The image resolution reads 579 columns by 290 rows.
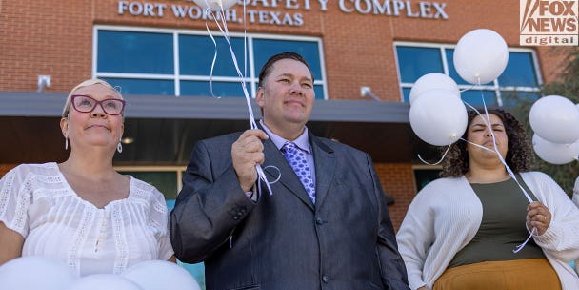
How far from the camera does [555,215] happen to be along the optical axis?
137 inches

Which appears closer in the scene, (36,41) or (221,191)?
(221,191)

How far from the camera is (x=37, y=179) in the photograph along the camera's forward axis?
2537 millimetres

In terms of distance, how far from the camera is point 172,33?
9.73 m

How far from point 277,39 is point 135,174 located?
3455 mm

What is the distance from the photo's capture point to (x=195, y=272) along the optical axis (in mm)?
4670

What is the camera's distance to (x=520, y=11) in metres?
11.2

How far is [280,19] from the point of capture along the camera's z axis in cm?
1019

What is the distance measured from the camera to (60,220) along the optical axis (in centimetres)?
243

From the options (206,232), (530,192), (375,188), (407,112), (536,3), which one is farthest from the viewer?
(536,3)

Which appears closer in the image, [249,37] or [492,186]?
[492,186]

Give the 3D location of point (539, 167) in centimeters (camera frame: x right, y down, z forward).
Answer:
(335, 30, 772)

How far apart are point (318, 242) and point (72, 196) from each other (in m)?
1.10

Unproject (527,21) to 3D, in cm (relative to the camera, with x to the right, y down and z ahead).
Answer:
(430, -223, 1043)

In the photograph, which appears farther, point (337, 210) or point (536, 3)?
point (536, 3)

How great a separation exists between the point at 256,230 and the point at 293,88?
804mm

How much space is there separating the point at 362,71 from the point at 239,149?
8094 millimetres

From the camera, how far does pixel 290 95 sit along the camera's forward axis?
9.71 feet

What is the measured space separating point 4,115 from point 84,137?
176 inches

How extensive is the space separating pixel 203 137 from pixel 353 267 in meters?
5.62

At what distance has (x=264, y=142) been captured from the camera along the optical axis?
9.48 feet

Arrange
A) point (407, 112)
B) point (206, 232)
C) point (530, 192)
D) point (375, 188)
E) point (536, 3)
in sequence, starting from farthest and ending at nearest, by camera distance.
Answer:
1. point (536, 3)
2. point (407, 112)
3. point (530, 192)
4. point (375, 188)
5. point (206, 232)

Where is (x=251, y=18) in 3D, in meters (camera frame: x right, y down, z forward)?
(-0.66, -2.20, 10.06)
